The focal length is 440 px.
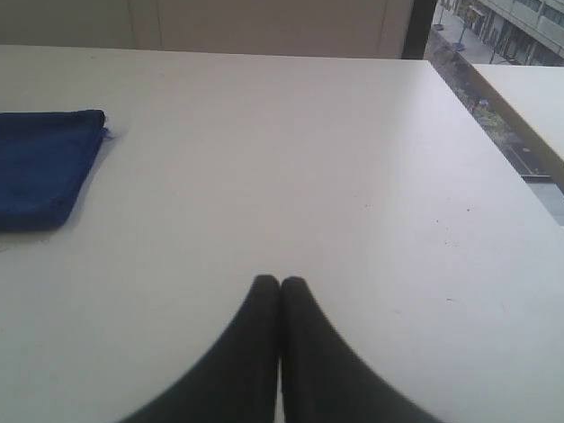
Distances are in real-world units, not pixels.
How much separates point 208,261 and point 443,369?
0.574 feet

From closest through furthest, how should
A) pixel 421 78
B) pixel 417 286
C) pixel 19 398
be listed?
1. pixel 19 398
2. pixel 417 286
3. pixel 421 78

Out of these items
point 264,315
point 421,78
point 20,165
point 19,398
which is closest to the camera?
point 264,315

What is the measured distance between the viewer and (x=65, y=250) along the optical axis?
340 mm

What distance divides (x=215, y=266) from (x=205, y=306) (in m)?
0.037

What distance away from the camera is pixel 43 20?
0.735 m

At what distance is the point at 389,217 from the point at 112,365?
0.797 feet

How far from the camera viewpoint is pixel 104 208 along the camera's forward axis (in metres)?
0.381

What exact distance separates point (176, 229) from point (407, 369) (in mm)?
201

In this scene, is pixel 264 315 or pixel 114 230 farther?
pixel 114 230

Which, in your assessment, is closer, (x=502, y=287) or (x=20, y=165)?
(x=502, y=287)

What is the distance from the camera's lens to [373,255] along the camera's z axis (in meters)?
0.350

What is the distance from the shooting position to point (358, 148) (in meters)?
0.477

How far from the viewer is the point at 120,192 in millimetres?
400

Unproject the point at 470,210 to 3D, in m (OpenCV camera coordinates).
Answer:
(0.169, -0.001, 0.401)

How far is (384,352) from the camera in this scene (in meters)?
0.283

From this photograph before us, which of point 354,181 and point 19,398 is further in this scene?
point 354,181

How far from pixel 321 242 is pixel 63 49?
1.799 ft

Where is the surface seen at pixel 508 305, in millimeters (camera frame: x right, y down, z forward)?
(158, 65, 317)

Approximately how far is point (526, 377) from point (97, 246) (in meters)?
0.307

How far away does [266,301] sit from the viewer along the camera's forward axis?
0.101m

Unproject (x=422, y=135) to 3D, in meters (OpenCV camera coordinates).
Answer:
(0.160, -0.087, 0.506)

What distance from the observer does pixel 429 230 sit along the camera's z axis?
37.5cm
